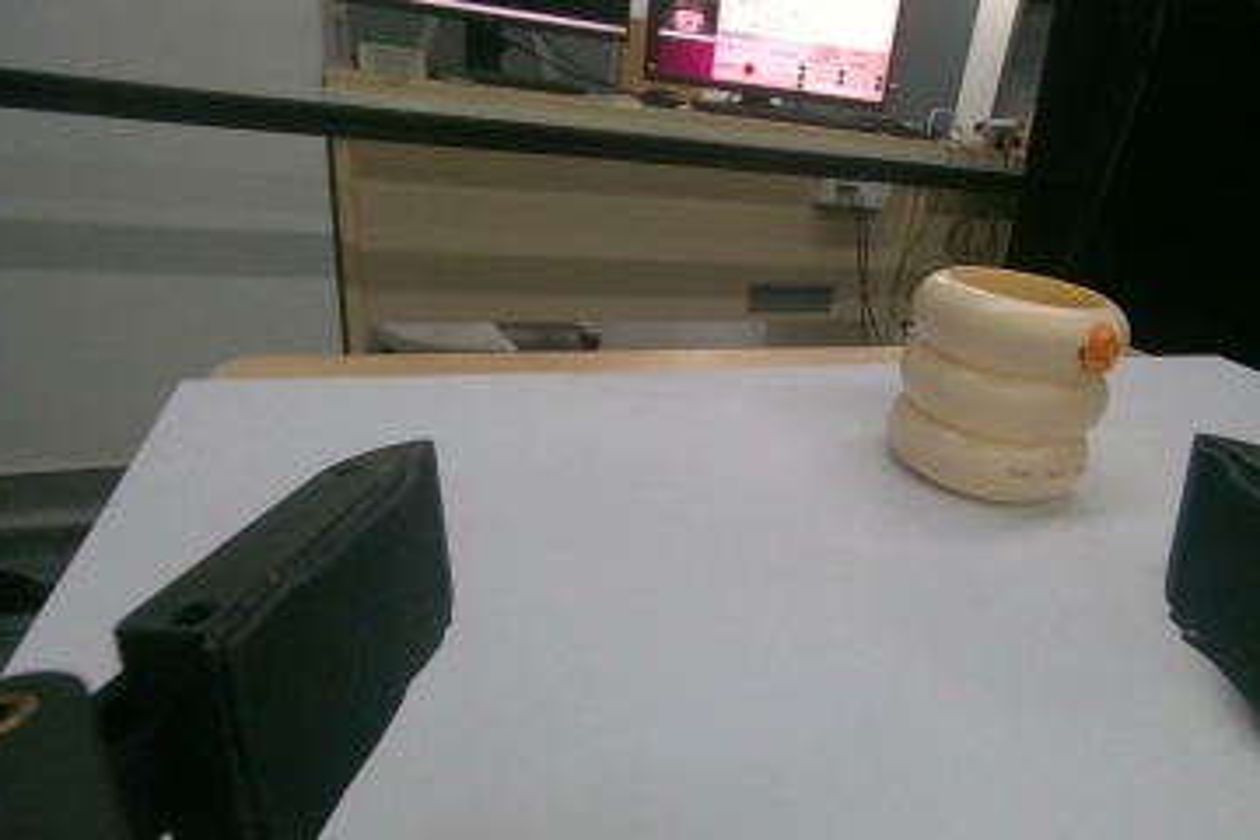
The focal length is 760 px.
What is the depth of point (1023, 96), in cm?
207.0
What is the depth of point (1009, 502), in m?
0.37
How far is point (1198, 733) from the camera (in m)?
0.24
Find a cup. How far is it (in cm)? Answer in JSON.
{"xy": [1006, 383], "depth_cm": 35.2}
